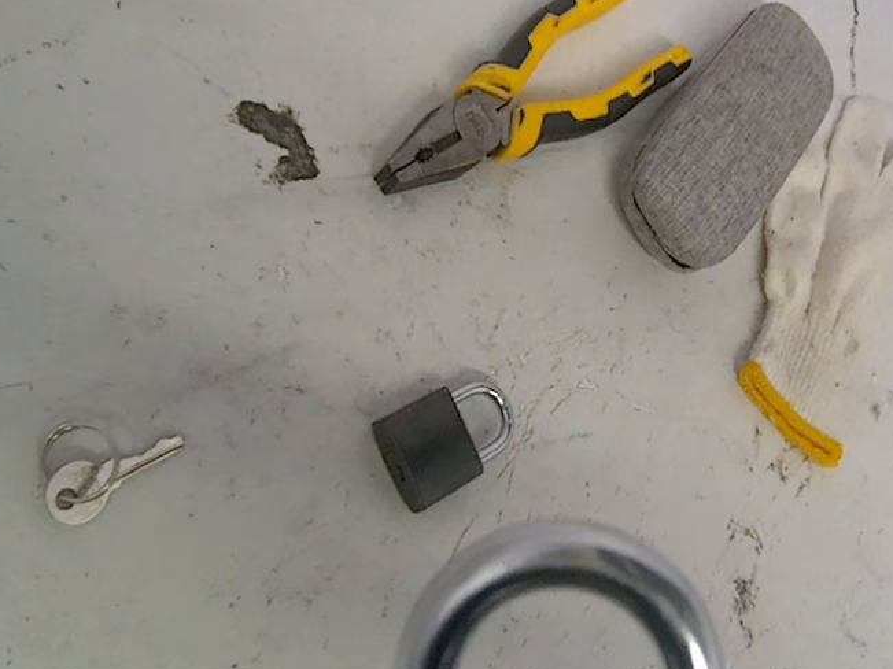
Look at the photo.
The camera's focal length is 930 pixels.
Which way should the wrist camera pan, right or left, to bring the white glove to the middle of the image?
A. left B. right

B. right

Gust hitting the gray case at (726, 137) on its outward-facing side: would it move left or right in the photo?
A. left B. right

A. left

